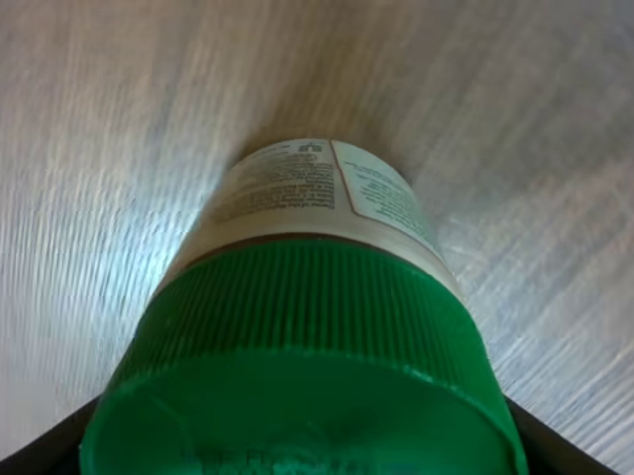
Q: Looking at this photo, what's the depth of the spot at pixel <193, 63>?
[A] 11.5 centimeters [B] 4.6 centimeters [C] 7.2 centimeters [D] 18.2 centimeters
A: A
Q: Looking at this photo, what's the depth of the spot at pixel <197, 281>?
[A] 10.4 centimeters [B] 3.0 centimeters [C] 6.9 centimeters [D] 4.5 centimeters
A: C
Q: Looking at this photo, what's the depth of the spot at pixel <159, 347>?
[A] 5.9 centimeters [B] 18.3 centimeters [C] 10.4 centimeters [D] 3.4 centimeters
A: A
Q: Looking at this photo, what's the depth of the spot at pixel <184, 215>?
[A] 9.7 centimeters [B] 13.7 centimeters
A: B
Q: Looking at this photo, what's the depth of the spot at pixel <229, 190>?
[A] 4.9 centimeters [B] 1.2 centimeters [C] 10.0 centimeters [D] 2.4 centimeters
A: C
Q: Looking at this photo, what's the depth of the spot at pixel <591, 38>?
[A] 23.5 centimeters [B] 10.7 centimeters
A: B
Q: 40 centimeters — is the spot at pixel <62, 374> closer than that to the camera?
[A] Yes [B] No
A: A
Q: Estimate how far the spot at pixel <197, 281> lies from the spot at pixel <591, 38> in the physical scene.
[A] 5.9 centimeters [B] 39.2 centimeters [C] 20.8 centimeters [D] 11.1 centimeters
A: D
